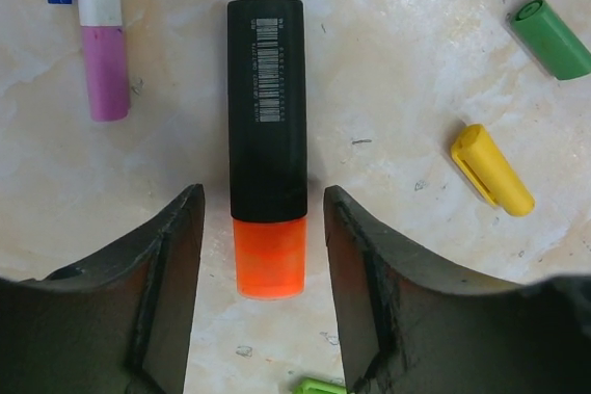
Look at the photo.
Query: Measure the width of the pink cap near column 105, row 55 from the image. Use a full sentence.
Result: For the pink cap near column 105, row 55, the width is 1.2 cm.
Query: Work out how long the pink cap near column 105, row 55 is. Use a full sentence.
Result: End to end, the pink cap near column 105, row 55 spans about 2.9 cm.
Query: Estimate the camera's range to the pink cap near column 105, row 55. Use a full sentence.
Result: The z-distance from the camera to the pink cap near column 105, row 55 is 12.7 cm.
